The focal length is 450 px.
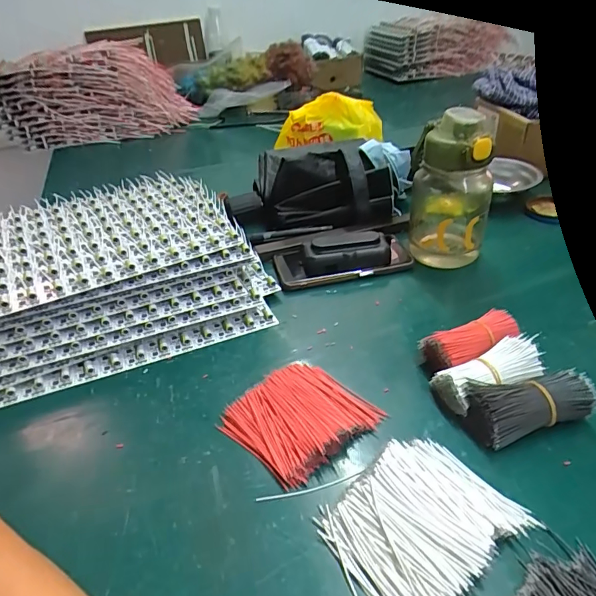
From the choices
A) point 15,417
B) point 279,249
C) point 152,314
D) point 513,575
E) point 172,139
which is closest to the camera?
point 513,575

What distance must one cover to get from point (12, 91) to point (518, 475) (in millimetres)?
1150

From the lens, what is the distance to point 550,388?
0.346 metres

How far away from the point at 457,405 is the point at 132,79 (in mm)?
1031

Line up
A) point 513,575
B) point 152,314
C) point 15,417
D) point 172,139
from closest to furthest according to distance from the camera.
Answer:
point 513,575, point 15,417, point 152,314, point 172,139

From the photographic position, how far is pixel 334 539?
28.9cm

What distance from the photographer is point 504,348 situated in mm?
383

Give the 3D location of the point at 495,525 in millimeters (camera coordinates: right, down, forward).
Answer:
(123, 142, 280)

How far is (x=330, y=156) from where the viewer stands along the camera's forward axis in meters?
0.601

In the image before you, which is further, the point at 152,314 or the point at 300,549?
the point at 152,314

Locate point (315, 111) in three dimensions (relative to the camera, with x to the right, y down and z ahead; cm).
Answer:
(3.0, -31.9, 76.8)

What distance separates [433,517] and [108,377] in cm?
30.4

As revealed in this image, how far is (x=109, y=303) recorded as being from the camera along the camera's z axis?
17.55 inches

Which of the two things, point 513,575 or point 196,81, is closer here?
point 513,575

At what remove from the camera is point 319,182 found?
0.607m

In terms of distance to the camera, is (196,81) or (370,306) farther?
(196,81)

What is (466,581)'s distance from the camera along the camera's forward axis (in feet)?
0.836

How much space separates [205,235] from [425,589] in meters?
0.386

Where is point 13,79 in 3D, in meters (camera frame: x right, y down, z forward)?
(-0.593, -0.456, 0.936)

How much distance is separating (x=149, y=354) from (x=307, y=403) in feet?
0.575

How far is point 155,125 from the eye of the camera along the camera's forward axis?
1.070m

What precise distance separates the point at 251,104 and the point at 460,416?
3.066 ft

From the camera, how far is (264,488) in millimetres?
324
